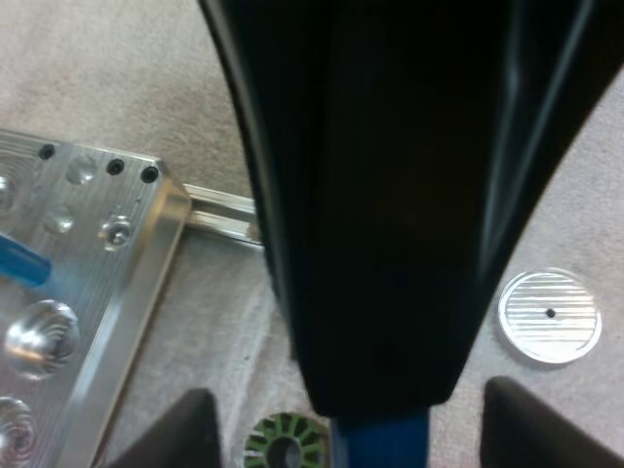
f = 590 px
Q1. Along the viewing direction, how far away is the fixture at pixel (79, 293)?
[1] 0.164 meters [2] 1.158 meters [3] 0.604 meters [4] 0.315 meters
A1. 4

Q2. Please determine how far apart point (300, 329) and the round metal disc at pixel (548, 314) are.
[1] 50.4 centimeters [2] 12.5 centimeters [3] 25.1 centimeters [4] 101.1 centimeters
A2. 3

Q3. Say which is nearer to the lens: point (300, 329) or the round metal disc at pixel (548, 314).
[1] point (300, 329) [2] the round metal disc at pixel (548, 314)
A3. 1

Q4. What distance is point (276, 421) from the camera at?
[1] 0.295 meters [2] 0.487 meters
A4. 1

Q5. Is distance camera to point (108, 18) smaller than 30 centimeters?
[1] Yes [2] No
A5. 2

